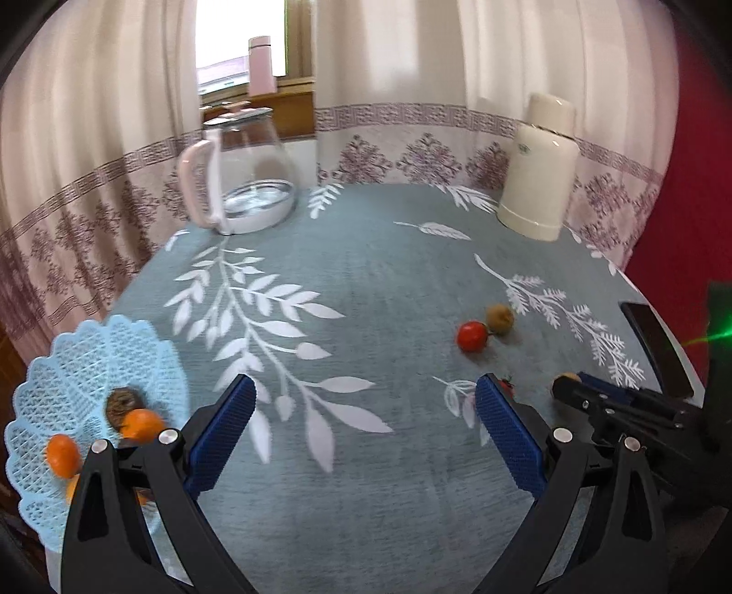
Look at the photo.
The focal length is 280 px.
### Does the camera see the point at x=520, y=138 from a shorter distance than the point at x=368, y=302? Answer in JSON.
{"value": false}

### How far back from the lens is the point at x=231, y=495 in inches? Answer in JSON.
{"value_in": 5.3}

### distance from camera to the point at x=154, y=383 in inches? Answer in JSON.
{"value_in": 7.0}

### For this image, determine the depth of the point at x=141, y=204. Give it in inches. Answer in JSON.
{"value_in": 19.6}

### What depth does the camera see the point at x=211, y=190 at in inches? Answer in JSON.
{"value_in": 13.8}

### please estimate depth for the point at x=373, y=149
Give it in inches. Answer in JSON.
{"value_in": 21.5}

